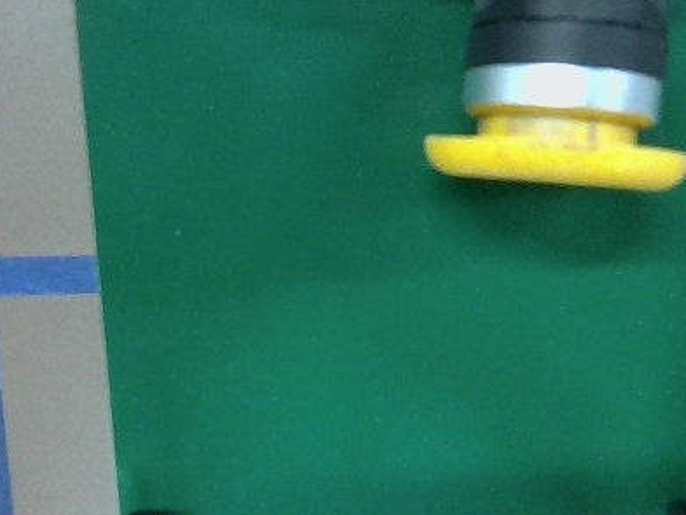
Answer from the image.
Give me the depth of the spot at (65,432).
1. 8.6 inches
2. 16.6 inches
1

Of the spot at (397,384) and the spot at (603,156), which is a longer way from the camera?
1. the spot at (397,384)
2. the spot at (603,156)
1

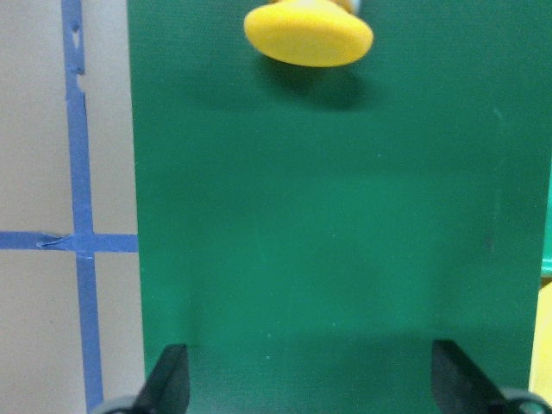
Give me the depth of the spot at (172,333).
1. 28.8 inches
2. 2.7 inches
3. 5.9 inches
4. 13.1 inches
3

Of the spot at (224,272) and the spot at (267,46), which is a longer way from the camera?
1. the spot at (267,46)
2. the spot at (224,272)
2

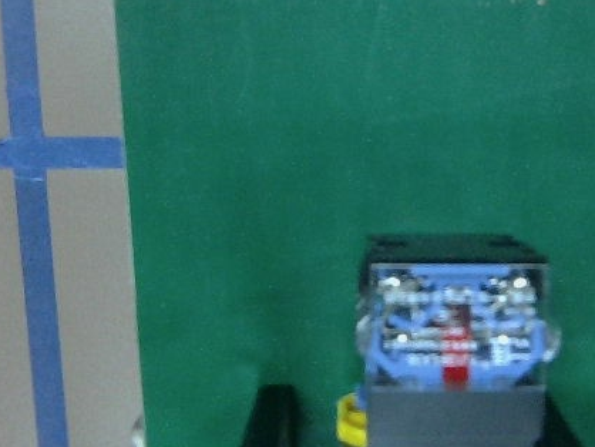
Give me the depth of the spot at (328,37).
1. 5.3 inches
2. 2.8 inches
1

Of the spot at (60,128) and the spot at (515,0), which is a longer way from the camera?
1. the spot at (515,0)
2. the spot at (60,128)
2

